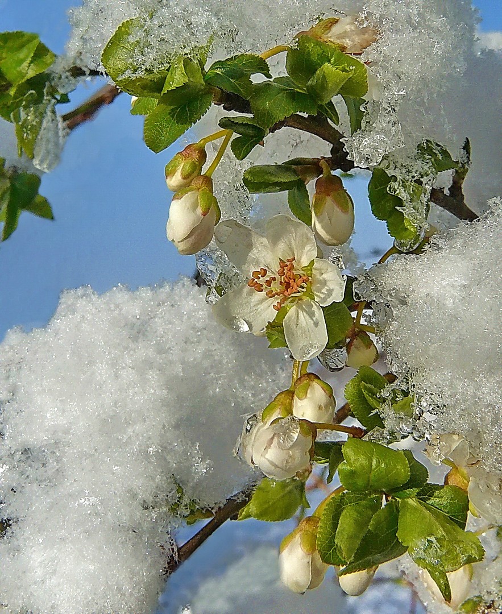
The physical length of the cluster of buds at pixel (190,202) comes to roughly 0.017 m.
Taking depth into account, the green leaf at pixel (436,542) and the thin twig at pixel (208,529) are 0.067 m apart.
The width across the white petal at pixel (244,310) works out to 0.008 m.
Measured from the camera, the closer of the cluster of buds at pixel (190,202) and the thin twig at pixel (208,529) is the cluster of buds.
Edge to edge, the open flower at pixel (279,283) spans 0.026 m.
The true width of the green leaf at pixel (436,542) is 0.008 m.
